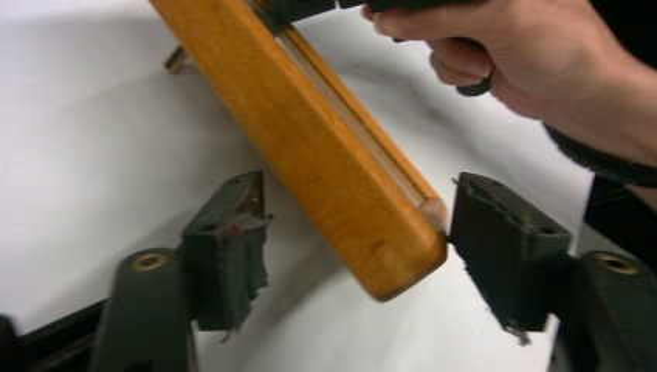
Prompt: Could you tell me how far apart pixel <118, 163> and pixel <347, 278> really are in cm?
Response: 11.7 centimetres.

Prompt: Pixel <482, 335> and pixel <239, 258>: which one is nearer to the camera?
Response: Pixel <239, 258>.

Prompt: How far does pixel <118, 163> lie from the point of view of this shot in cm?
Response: 14.8 centimetres.

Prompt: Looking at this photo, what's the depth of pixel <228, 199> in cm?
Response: 8.5 centimetres.

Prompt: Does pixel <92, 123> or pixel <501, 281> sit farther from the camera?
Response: Pixel <92, 123>.

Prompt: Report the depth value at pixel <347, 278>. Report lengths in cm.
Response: 16.3 centimetres.

